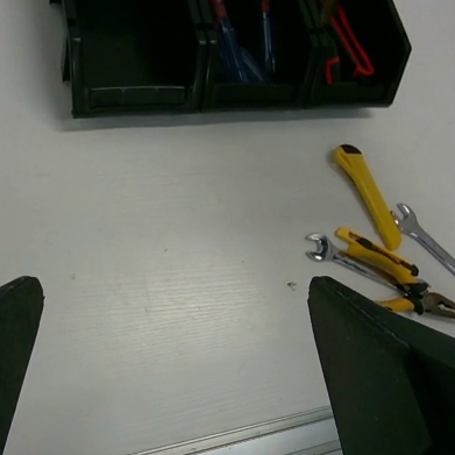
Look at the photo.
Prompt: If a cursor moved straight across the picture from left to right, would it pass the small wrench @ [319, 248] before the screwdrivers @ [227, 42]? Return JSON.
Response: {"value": "no"}

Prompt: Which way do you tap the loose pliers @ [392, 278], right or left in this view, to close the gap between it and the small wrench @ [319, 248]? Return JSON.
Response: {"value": "left"}

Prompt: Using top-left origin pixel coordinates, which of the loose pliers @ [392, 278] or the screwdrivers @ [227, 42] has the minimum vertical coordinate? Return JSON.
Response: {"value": "the screwdrivers"}

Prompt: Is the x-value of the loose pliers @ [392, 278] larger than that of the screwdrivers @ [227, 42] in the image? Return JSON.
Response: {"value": "yes"}

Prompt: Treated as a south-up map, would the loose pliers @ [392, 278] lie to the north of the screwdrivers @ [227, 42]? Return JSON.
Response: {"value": "yes"}

